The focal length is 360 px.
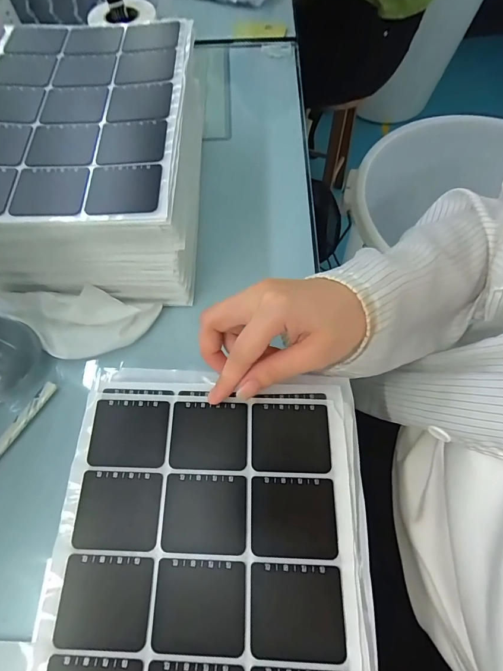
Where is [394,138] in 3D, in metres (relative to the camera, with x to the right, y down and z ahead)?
(0.289, -0.400, 0.799)

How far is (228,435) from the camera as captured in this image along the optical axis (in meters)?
0.257

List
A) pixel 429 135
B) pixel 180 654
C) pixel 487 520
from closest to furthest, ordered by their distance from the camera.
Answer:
1. pixel 180 654
2. pixel 487 520
3. pixel 429 135

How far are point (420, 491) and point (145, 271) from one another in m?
0.309

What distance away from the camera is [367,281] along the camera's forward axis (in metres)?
0.251

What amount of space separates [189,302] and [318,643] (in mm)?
291

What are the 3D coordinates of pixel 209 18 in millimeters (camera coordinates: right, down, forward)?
(-76, -542, 665)

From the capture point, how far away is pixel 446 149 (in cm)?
84.4

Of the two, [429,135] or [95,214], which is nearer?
[95,214]

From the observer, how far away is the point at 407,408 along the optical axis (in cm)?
33.3

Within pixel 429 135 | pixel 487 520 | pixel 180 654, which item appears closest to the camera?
pixel 180 654

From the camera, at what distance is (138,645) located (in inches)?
7.65

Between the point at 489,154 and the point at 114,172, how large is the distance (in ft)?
2.874

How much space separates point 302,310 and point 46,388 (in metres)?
0.242

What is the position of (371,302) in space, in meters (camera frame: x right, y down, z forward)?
(0.077, -0.020, 0.243)

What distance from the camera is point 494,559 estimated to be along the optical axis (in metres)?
0.236

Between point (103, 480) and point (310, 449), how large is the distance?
14.8 cm

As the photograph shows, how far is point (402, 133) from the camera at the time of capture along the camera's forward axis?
31.71 inches

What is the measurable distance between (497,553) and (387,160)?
798mm

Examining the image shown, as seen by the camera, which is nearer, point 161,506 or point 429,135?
point 161,506

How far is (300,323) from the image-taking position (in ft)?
0.787

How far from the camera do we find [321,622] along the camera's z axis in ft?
0.672

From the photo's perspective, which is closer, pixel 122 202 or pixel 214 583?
pixel 214 583
